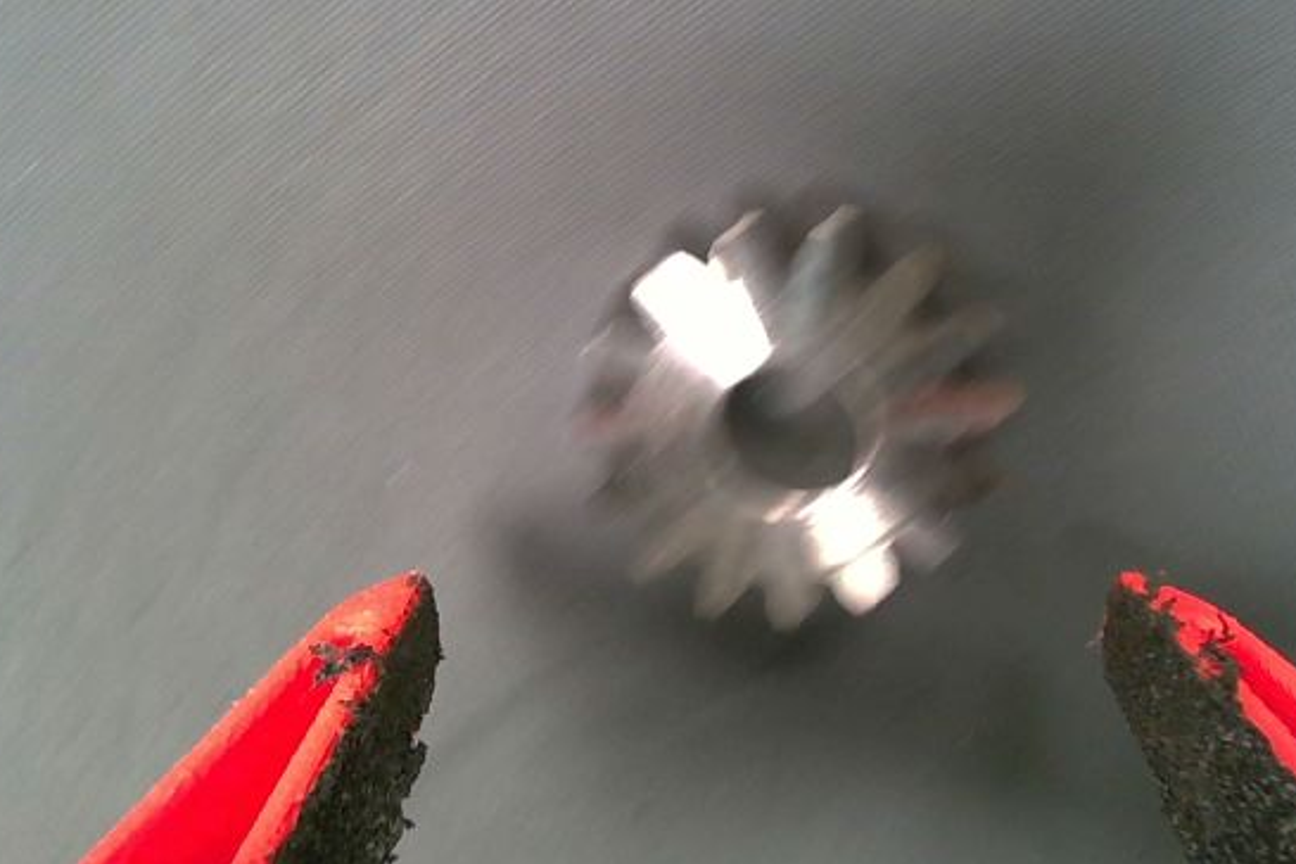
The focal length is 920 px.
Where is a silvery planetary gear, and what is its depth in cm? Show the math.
Pixel: (789, 416)
Opposite edges: (606, 491), (986, 341)
Size in the image = sqrt((986 - 606)**2 + (491 - 341)**2) = 409 px
Physical size ~ 5.1 cm
Distance from the camera = focal length * physical size / size in the image = 920 * 5.1 / 409 = 11.5 cm
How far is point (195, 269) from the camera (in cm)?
11.3
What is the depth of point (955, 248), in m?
0.108
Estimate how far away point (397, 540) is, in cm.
12.5
